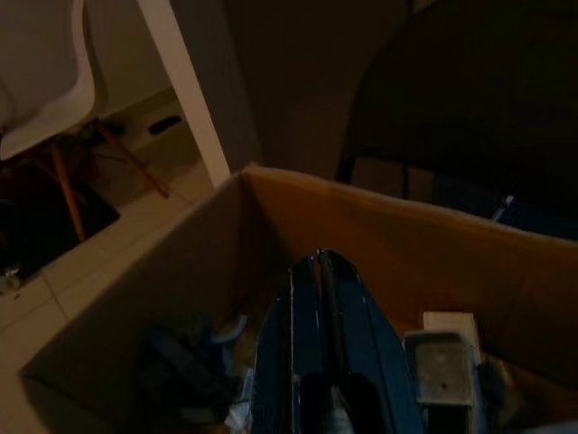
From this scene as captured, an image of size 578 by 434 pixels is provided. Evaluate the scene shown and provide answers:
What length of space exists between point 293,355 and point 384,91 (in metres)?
0.37

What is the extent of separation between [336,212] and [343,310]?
304 millimetres

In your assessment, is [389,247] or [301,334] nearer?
[301,334]

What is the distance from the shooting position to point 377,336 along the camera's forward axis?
0.07m

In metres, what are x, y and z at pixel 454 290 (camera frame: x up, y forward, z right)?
(-0.075, 0.347, 0.156)

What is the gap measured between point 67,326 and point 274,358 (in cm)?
31.6

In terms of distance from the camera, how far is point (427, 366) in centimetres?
24.4

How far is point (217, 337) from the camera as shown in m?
0.43

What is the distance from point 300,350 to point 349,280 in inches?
0.92

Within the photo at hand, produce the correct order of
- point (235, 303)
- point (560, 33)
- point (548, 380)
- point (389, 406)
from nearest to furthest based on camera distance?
1. point (389, 406)
2. point (560, 33)
3. point (548, 380)
4. point (235, 303)

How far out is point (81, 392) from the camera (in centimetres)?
33.9

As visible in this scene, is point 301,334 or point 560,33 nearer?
point 301,334

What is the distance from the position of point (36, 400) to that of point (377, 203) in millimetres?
328

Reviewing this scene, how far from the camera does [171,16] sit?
0.78 meters

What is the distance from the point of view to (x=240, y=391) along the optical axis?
1.278ft

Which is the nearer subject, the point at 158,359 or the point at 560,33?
the point at 560,33

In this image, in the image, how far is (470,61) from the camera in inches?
12.72

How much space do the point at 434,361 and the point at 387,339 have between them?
201 mm

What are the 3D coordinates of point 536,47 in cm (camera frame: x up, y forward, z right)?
(12.6, 28.5, 19.1)

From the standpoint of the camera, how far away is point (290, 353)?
0.227 ft

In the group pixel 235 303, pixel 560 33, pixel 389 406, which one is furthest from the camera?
pixel 235 303

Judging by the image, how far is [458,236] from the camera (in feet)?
1.01

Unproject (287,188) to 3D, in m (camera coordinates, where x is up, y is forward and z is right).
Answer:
(0.025, 0.400, -0.002)
